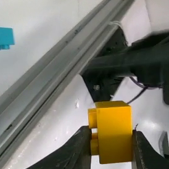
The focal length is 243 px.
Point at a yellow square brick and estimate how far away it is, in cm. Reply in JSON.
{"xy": [112, 132], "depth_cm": 13.3}
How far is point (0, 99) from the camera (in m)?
0.304
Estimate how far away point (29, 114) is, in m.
0.358
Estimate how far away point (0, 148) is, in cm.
31.6
